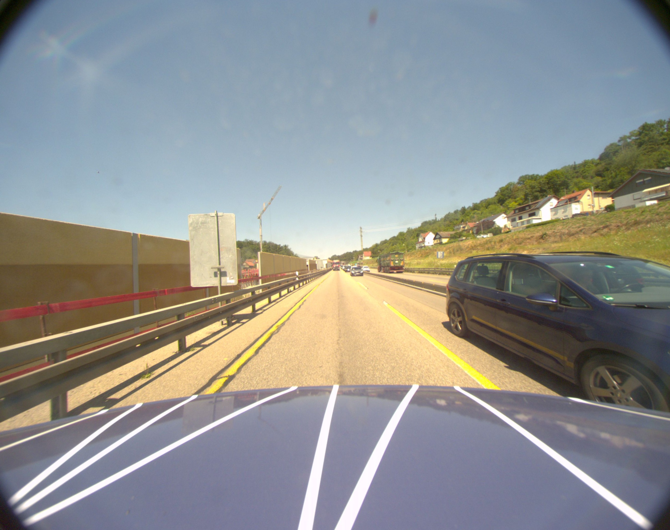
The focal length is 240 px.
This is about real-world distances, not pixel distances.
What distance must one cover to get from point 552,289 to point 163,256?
13.5 meters

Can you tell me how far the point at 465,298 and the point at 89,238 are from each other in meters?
10.9

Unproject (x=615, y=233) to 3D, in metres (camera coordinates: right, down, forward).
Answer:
(43.57, -5.38, 36.72)

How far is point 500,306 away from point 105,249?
1142 centimetres

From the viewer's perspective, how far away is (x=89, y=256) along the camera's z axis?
7.57m

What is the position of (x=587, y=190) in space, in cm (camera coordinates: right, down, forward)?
(6847, -2099, 6408)

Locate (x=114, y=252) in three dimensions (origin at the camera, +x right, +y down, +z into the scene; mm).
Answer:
(-7911, -543, 8388)

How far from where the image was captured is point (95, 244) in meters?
7.76

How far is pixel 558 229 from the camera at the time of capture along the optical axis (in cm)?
4867

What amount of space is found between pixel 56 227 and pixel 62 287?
1704 millimetres

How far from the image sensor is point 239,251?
1905 centimetres

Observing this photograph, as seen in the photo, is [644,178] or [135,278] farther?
[644,178]

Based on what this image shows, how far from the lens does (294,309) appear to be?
924cm

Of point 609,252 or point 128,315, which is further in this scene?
point 609,252

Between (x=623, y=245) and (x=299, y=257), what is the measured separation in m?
45.4

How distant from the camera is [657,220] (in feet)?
106

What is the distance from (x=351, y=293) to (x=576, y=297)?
10940 millimetres

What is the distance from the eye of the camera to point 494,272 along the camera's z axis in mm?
3929

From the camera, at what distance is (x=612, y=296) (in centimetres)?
333

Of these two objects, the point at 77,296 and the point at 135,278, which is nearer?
the point at 77,296

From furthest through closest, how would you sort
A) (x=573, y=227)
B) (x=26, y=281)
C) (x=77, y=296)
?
(x=573, y=227)
(x=77, y=296)
(x=26, y=281)

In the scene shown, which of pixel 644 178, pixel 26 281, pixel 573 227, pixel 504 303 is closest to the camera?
pixel 504 303

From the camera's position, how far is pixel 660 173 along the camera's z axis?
4774cm
